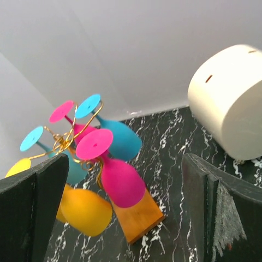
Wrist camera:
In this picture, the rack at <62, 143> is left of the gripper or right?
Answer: Left.
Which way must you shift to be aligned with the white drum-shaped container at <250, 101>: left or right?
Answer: Right.
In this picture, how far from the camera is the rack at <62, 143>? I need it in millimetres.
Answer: 471 mm.
